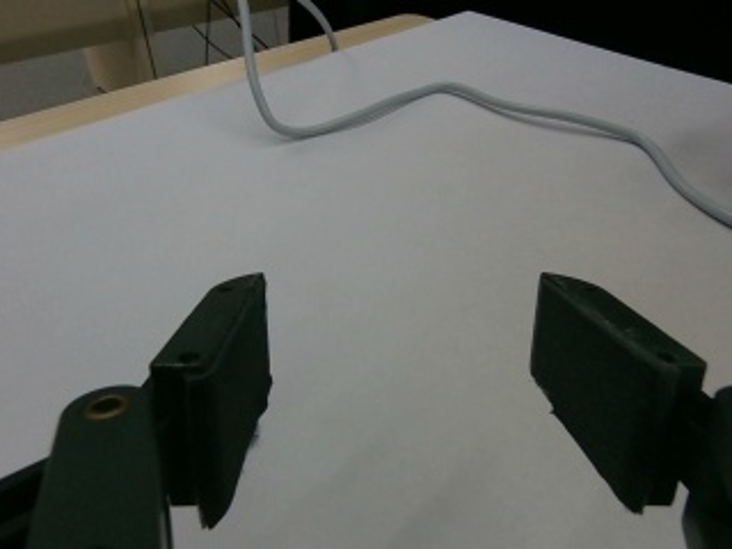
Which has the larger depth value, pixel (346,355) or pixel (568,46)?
pixel (568,46)
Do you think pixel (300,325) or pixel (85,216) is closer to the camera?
pixel (300,325)
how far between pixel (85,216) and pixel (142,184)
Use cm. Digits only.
4.2
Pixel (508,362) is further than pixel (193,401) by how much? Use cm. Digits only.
15.7
